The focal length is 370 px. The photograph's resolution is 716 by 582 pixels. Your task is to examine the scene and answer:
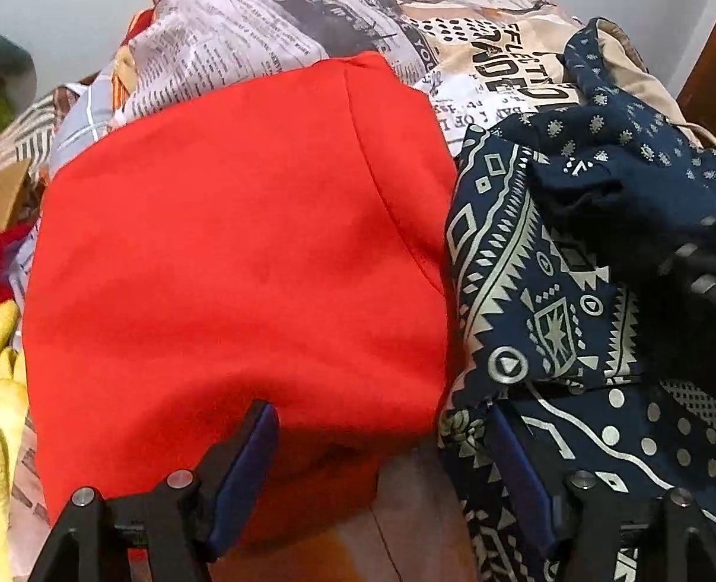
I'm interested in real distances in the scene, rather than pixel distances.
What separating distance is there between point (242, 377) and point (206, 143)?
12.1 cm

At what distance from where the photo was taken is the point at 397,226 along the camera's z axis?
14.9cm

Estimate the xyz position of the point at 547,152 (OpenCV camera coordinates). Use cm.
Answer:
(11.0, -8.4, 18.3)

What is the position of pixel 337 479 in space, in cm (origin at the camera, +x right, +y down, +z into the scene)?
(-0.9, 6.9, 12.2)

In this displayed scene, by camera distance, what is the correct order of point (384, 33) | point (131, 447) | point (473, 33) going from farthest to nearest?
point (473, 33) > point (384, 33) > point (131, 447)

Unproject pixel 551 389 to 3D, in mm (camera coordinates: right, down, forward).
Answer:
(68, 34, 111)

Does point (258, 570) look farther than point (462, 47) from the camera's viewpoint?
No

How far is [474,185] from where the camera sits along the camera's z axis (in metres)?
0.147

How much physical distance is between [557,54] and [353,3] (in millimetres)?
225

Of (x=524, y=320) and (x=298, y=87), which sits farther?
(x=298, y=87)

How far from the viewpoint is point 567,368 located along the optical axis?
0.107 m

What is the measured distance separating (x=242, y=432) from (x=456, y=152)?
0.200 metres

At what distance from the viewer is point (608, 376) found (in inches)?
4.37

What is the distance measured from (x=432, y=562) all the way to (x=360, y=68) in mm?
247

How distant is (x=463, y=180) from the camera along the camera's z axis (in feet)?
0.491

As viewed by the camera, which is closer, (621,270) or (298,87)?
(621,270)

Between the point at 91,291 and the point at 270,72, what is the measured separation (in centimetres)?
19.9

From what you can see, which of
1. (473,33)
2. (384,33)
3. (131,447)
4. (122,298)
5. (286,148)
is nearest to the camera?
(131,447)

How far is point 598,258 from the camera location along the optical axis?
14.5 cm

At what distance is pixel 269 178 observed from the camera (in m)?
0.154

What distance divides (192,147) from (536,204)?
173mm

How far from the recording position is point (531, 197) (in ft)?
0.506

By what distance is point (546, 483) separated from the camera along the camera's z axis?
6.6 centimetres
